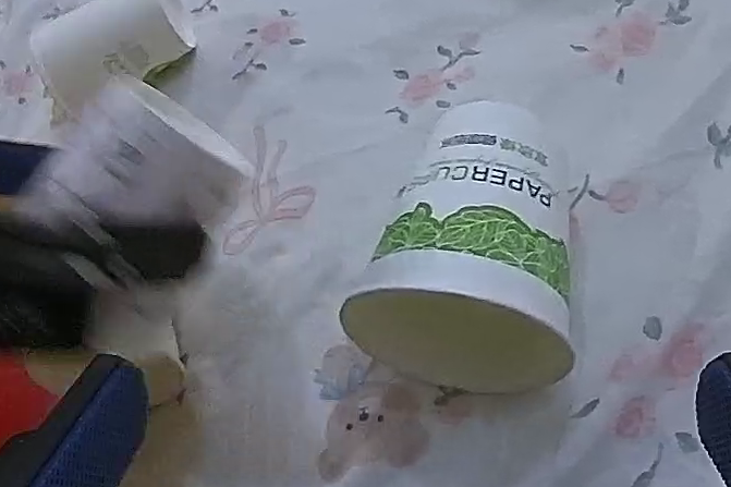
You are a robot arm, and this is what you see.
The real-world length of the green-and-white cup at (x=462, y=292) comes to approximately 9 centimeters.
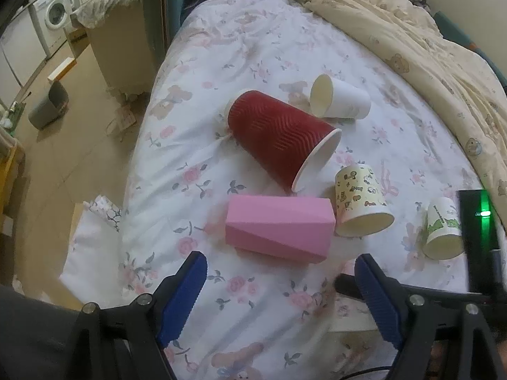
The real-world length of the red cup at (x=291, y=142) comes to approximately 14 centimeters.
